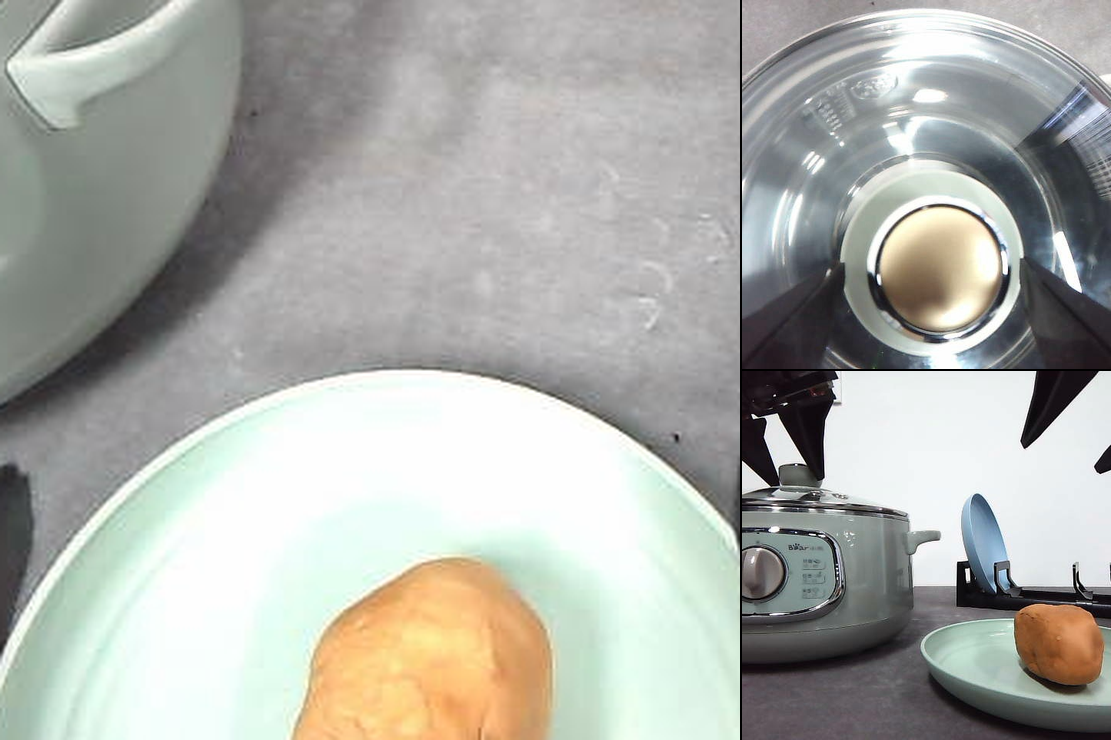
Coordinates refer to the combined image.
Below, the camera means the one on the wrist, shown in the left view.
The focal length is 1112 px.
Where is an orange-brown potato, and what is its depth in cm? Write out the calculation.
Position in the image: (415, 702)
Endpoints: (307, 691), (551, 691)
Apparent size = 551 − 307 = 244 px
Real size ≈ 5.4 cm
Depth = focal length × real size / apparent size = 1112 × 5.4 / 244 = 24.6 cm
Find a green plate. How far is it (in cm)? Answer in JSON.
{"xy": [181, 592], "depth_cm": 29.8}
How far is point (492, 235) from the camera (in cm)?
34.7
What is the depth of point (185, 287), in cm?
35.5
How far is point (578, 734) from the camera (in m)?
0.269
